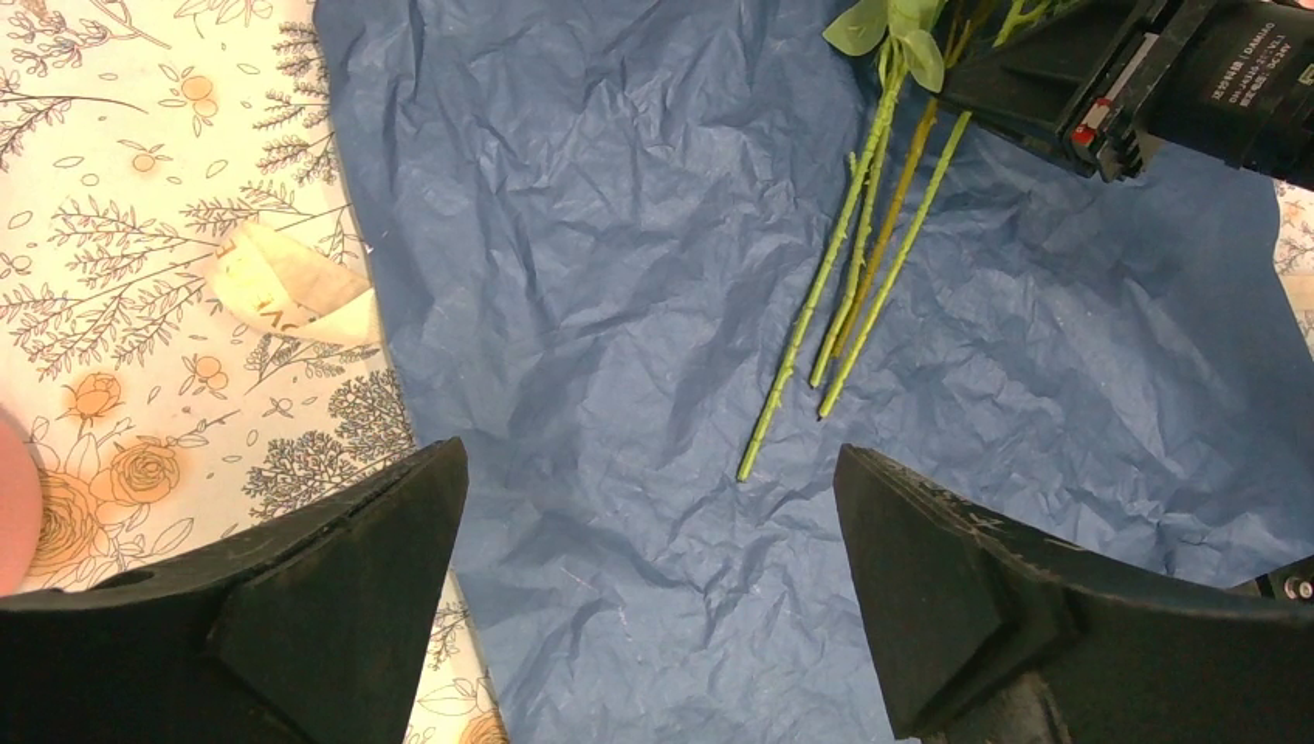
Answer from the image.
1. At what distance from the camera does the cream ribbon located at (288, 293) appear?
About 30.2 cm from the camera.
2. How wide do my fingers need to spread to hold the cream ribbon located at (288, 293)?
Close to 4.2 cm.
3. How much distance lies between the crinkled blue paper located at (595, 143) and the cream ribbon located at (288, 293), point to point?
That's roughly 16.3 cm.
